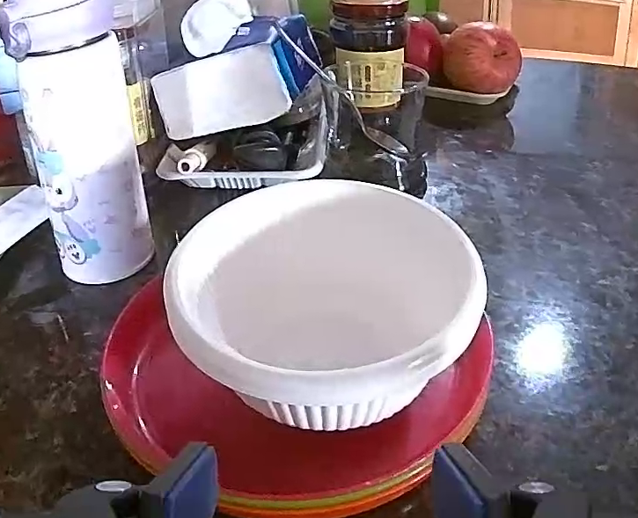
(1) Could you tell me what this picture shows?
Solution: A white bowl sits on a stack of colourful plates on a dark, shiny countertop, with a decorated bottle, jars, a glass, a cluttered tray and some fruit behind it and two gripper fingers at the bottom edge.
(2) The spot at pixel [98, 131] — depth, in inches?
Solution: The depth is 14.4 inches.
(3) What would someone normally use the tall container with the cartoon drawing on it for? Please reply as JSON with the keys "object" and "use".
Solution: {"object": "bottle", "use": "carrying and drinking beverages"}
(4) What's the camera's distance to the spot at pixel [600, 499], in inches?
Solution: Its depth is about 10.3 inches.
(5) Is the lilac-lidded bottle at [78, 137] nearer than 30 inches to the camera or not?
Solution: Yes
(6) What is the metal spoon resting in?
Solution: A clear glass
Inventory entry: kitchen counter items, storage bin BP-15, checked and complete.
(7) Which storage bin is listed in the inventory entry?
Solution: BP-15
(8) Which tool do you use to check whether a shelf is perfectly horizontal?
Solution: A spirit level
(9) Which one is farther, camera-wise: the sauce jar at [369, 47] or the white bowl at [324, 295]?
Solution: Farther: the sauce jar
